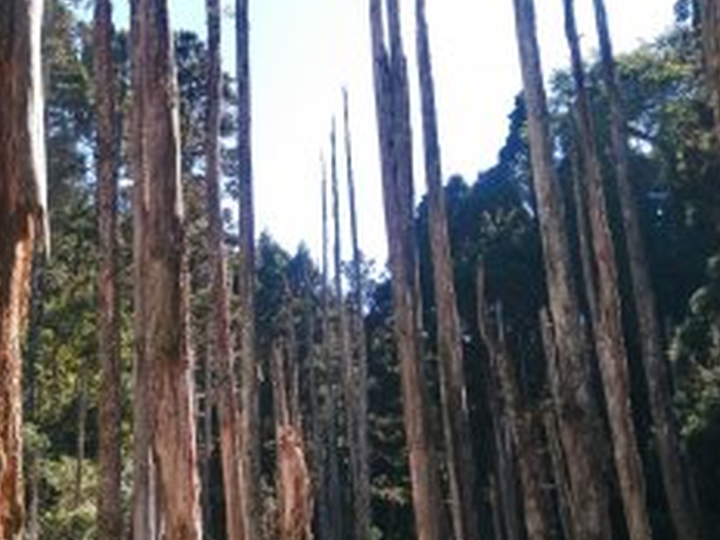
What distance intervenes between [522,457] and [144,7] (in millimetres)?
13204

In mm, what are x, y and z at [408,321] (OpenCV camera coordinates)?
(580, 656, 15513)

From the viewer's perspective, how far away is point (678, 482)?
19.9 metres

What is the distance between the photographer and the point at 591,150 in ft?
53.4

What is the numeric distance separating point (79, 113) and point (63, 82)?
115 centimetres

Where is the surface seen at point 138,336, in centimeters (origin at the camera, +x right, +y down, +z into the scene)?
(-226, 68, 1210)

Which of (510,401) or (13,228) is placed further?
(510,401)

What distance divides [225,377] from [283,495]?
1.33 meters

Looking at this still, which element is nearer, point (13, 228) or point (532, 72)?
point (13, 228)

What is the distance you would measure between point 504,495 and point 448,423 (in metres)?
12.6

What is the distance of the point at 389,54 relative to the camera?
1790cm

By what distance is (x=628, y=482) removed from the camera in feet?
48.1

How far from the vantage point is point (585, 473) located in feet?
46.5

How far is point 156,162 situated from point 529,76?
811cm

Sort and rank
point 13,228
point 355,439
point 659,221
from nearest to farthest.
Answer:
1. point 13,228
2. point 355,439
3. point 659,221

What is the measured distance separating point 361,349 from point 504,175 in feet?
40.1

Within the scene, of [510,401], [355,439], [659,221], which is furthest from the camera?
[659,221]

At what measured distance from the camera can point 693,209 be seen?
102 ft

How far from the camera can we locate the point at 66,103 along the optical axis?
3086 centimetres

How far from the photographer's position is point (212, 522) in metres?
31.6

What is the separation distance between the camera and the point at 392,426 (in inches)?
1524

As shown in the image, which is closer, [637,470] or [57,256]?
[637,470]

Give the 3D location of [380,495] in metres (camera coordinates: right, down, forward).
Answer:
(0.56, 6.60, 35.48)
